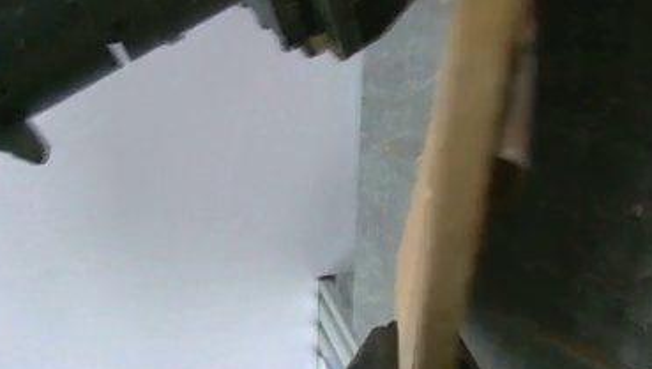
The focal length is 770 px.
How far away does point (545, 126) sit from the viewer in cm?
29.6

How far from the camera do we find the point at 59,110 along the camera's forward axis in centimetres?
55.5

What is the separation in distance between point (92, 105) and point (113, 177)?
0.06 metres

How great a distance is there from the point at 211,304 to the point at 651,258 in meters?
0.47

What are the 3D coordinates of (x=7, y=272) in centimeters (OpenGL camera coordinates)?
(-23.3, -6.7, -59.2)

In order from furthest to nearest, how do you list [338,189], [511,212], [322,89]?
[338,189] → [322,89] → [511,212]

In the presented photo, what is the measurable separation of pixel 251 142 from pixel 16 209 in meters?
0.17

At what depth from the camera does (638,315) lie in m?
0.25

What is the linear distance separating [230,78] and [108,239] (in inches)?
6.09

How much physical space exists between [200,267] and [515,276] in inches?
14.15

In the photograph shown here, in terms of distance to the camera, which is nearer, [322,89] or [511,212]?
[511,212]

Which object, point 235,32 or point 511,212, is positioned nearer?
point 511,212

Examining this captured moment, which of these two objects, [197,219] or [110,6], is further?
[197,219]

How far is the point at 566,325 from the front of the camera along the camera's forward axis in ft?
0.95

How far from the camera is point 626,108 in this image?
0.810ft

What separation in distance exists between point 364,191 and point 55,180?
0.23 m

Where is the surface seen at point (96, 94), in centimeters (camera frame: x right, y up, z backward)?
(-15.6, 6.1, -55.8)

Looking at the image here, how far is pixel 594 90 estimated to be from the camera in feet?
0.86

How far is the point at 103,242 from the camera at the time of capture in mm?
604

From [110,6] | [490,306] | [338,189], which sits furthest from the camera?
[338,189]

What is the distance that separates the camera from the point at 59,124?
1.838 feet

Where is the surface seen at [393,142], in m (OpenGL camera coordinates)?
(0.042, 0.025, -0.462)

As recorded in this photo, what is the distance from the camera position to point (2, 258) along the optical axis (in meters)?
0.59
